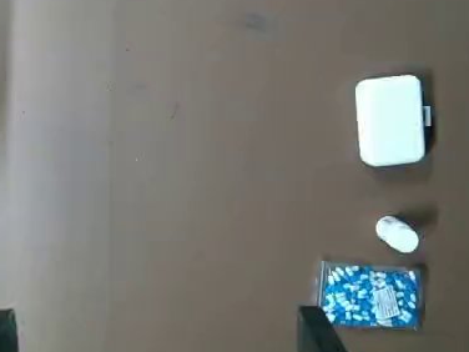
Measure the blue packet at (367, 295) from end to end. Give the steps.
Real span ≈ 13.9 cm
Opposite edges: (317, 292), (421, 299)
Apparent span = √((421 - 317)² + (299 - 292)²) = 104 px
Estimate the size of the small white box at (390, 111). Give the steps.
Real span ≈ 10.8 cm
Opposite edges: (388, 76), (394, 164)
Apparent span = √((394 - 388)² + (164 - 76)²) = 88 px
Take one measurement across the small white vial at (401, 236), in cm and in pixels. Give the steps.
Real span ≈ 5.9 cm
Opposite edges: (378, 221), (417, 247)
Apparent span = √((417 - 378)² + (247 - 221)²) = 47 px
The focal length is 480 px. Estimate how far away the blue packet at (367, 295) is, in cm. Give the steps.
Depth = focal length × real span / apparent span = 480 × 13.9 / 104 = 64.2 cm
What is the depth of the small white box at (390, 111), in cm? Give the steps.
Depth = focal length × real span / apparent span = 480 × 10.8 / 88 = 58.9 cm
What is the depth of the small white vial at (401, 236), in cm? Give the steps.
Depth = focal length × real span / apparent span = 480 × 5.9 / 47 = 60.3 cm
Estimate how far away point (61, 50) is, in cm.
61.0
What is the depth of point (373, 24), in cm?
60.7
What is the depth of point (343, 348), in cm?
11.5
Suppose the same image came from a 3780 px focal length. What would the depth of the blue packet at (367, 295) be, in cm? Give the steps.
Depth = focal length × real span / apparent span = 3780 × 13.9 / 104 = 505.2 cm
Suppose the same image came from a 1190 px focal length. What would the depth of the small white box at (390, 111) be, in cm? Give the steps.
Depth = focal length × real span / apparent span = 1190 × 10.8 / 88 = 146.0 cm
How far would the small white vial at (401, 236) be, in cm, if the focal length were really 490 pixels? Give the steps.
Depth = focal length × real span / apparent span = 490 × 5.9 / 47 = 61.5 cm
